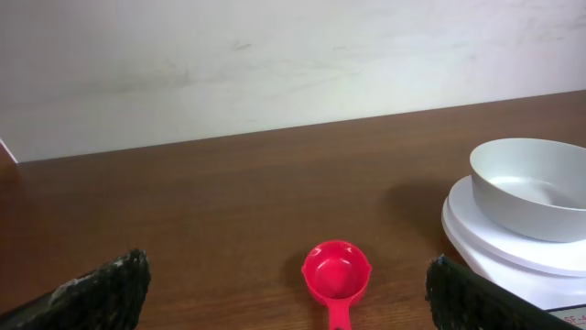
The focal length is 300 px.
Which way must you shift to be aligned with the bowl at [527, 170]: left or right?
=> Right.
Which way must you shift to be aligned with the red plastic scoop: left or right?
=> Right.
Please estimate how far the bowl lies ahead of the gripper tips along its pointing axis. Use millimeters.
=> 212 millimetres.
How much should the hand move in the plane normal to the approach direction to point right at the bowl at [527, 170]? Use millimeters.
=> Right: 252 millimetres / down: 71 millimetres.
